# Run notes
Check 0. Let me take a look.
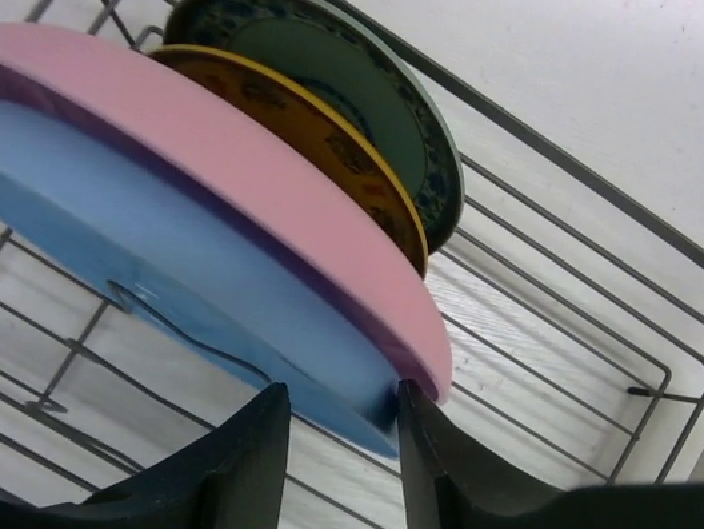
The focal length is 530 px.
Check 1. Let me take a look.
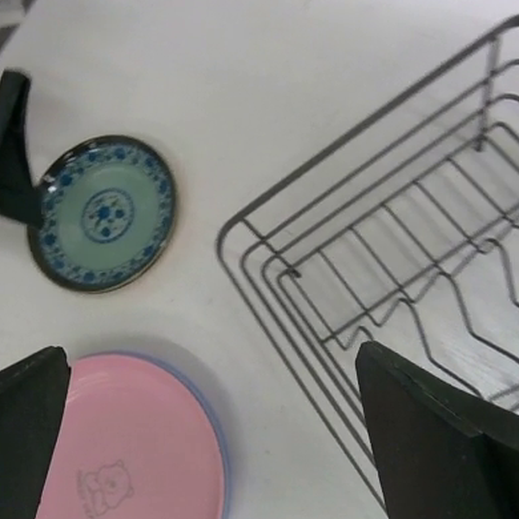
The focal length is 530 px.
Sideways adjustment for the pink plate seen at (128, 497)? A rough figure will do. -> Left 7 centimetres
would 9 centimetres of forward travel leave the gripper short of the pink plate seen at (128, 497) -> No
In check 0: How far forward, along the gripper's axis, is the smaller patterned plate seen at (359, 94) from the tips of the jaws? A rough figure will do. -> 12 centimetres
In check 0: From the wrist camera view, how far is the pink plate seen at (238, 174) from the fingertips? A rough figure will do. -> 7 centimetres
